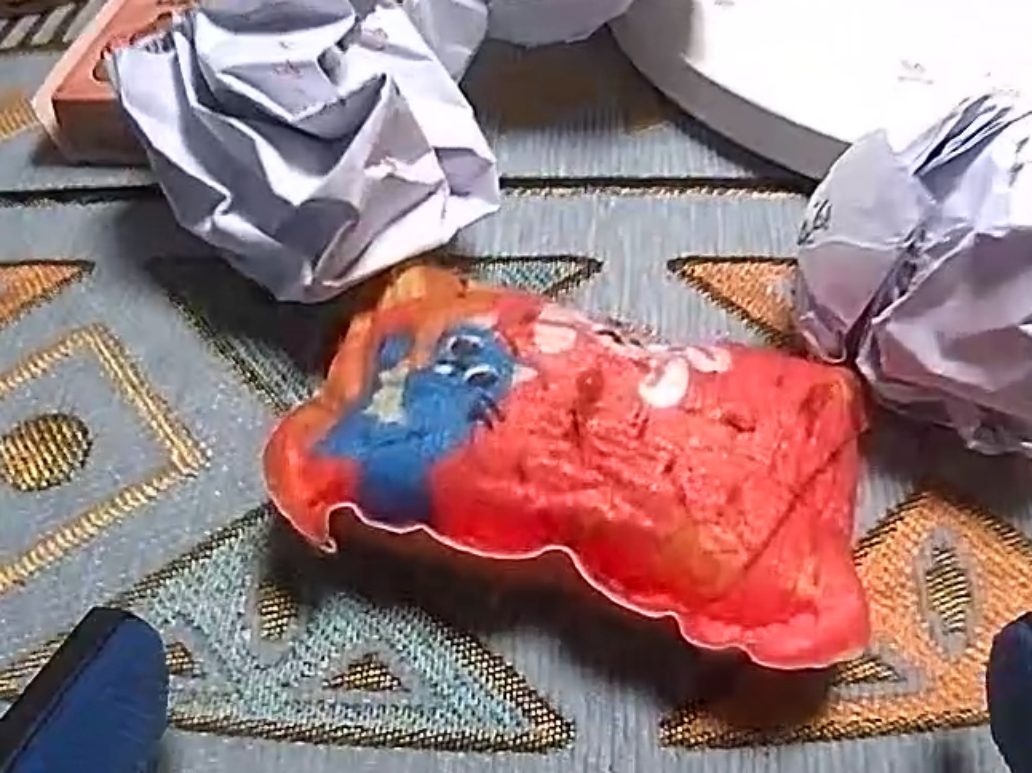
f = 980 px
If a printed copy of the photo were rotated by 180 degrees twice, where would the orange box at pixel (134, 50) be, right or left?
left
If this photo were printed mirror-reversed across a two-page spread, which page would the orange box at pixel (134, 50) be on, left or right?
right
